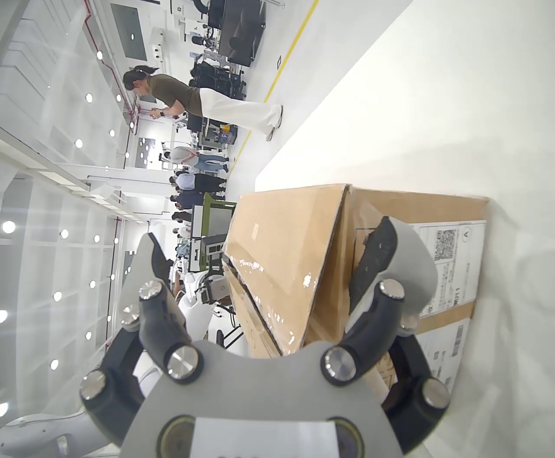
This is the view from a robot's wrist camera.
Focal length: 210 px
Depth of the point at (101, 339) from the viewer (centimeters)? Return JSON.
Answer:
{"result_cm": 552.3}
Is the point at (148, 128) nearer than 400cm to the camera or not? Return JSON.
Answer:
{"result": false}
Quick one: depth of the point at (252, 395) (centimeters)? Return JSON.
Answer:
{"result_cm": 5.3}
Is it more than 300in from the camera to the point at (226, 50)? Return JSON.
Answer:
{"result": false}
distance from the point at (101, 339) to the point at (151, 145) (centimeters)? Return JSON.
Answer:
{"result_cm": 546.4}
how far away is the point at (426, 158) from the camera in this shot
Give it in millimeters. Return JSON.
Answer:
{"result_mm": 228}
